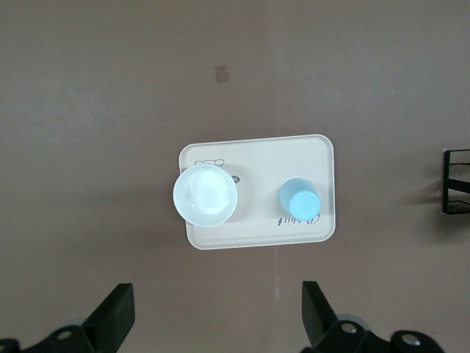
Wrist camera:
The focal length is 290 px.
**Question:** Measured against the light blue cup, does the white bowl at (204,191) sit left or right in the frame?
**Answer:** Left

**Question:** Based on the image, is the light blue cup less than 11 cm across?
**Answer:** Yes

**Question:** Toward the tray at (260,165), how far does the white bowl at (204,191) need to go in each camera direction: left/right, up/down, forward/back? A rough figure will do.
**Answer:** Right by 11 cm, up by 5 cm, forward by 1 cm

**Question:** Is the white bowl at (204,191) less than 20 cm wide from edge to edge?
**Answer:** Yes

